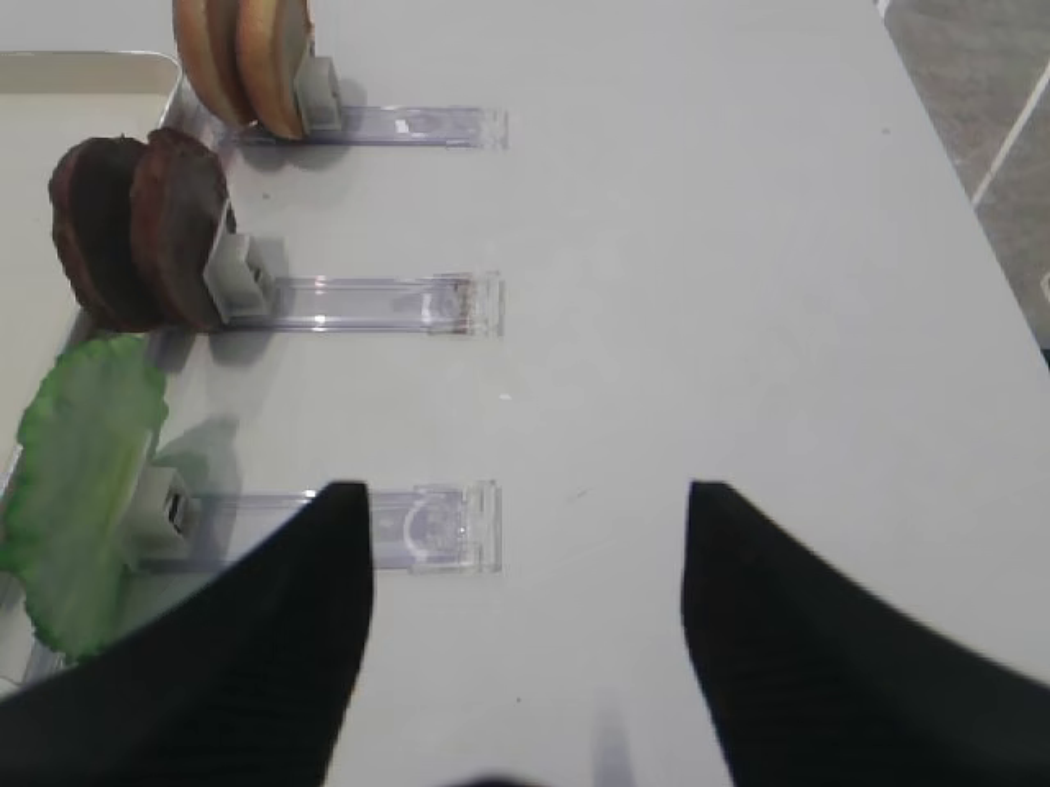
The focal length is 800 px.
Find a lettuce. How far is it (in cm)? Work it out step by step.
Location: (82, 476)
Edges: (42, 639), (112, 336)
Span in pixels = √((112 − 42)² + (639 − 336)²) = 311 px
Real span ≈ 10.8 cm
Distance = focal length × real span / span in pixels = 800 × 10.8 / 311 = 27.8 cm
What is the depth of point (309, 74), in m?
0.461
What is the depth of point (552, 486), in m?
0.356
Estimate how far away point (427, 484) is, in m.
0.356
